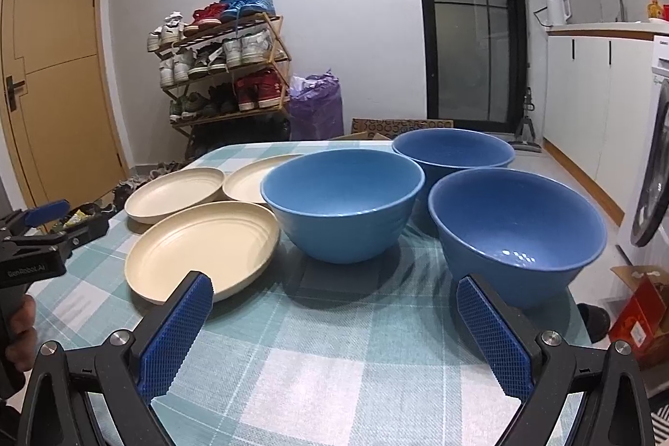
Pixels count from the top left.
Which side edge of the image is the large cream plate at pixel <169, 194> not close to, left or right?
[A] left
[B] right
B
Is the large cream plate at pixel <169, 194>'s pixel x-coordinate greater than half the image width?
[A] no
[B] yes
A
